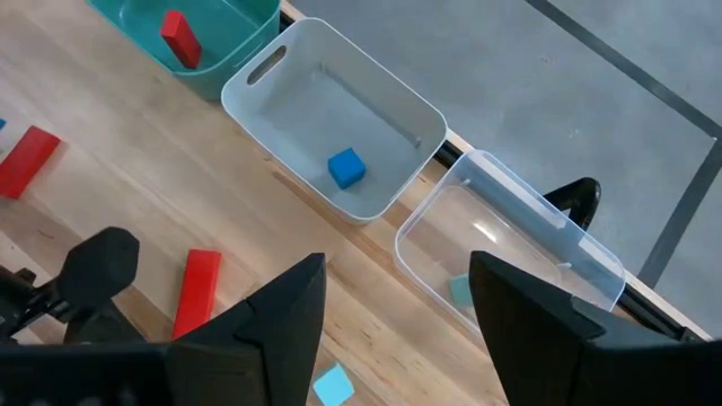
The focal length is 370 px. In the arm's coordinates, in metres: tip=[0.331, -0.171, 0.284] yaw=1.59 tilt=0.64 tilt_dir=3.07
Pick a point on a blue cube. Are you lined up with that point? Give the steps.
Blue cube: pixel (346, 168)
Going straight down, the gripper lands at: (360, 298)
Offset right in the picture ≈ -0.016 m
Offset up in the picture ≈ 0.135 m
Picture right, in the arm's axes = (cos(yaw), sin(yaw)) = (cos(1.59), sin(1.59)) = (-0.019, 1.000)
Picture up, in the arm's axes = (-sin(yaw), cos(yaw)) = (-1.000, -0.019)
Move = offset right × picture right + offset up × picture up = -0.016 × (-0.019, 1.000) + 0.135 × (-1.000, -0.019) = (-0.135, -0.019) m
Goal = tip + move = (0.331, -0.171) + (-0.135, -0.019) = (0.196, -0.190) m
Distance to move = √((-0.135)² + (-0.019)²) = 0.136 m
Lined up (within 0.02 m)? 0.136 ≥ 0.02, so no
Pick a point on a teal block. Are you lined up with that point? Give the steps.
Teal block: pixel (459, 289)
Going straight down, the gripper lands at: (360, 298)
Offset right in the picture ≈ 0.111 m
Offset up in the picture ≈ 0.010 m
Picture right, in the arm's axes = (cos(yaw), sin(yaw)) = (cos(1.59), sin(1.59)) = (-0.019, 1.000)
Picture up, in the arm's axes = (-sin(yaw), cos(yaw)) = (-1.000, -0.019)
Move = offset right × picture right + offset up × picture up = 0.111 × (-0.019, 1.000) + 0.010 × (-1.000, -0.019) = (-0.012, 0.111) m
Goal = tip + move = (0.331, -0.171) + (-0.012, 0.111) = (0.319, -0.060) m
Distance to move = √((-0.012)² + 0.111²) = 0.112 m
Lined up (within 0.02 m)? 0.112 ≥ 0.02, so no
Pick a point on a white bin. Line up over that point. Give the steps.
White bin: pixel (314, 99)
Going straight down, the gripper lands at: (360, 298)
Offset right in the picture ≈ -0.058 m
Offset up in the picture ≈ 0.235 m
Picture right, in the arm's axes = (cos(yaw), sin(yaw)) = (cos(1.59), sin(1.59)) = (-0.019, 1.000)
Picture up, in the arm's axes = (-sin(yaw), cos(yaw)) = (-1.000, -0.019)
Move = offset right × picture right + offset up × picture up = -0.058 × (-0.019, 1.000) + 0.235 × (-1.000, -0.019) = (-0.234, -0.062) m
Goal = tip + move = (0.331, -0.171) + (-0.234, -0.062) = (0.097, -0.233) m
Distance to move = √((-0.234)² + (-0.062)²) = 0.242 m
Lined up to begin with (within 0.02 m)? 0.242 ≥ 0.02, so no
